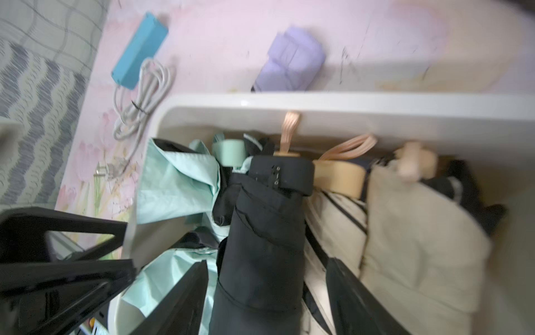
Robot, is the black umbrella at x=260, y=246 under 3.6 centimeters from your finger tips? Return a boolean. True
